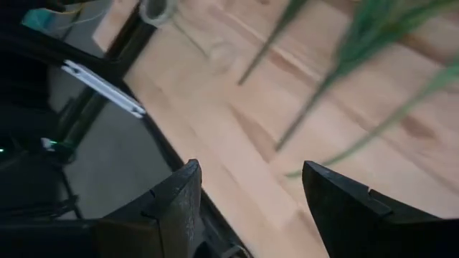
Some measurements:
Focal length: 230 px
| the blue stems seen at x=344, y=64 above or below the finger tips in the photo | Above. |
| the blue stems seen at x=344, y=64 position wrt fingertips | Right 121 millimeters / up 31 millimeters / forward 191 millimeters. |
